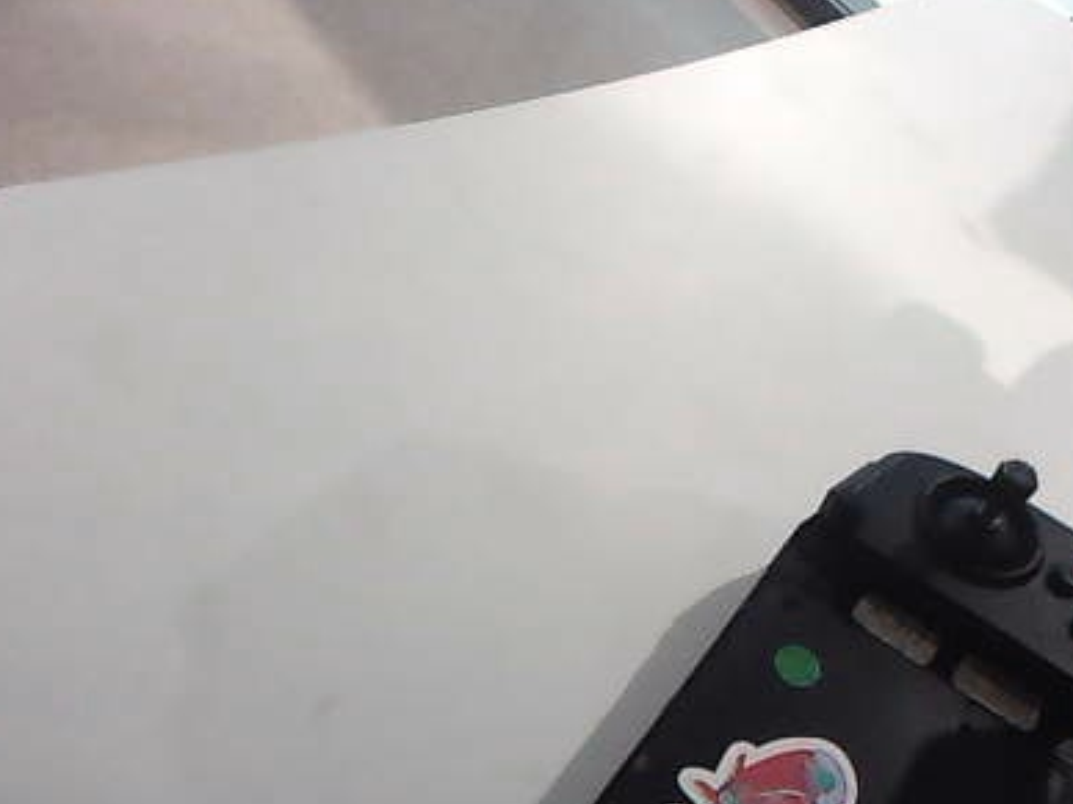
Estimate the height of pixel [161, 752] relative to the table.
Its height is 0.0 cm.
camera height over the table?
The camera is at 25.0 cm.
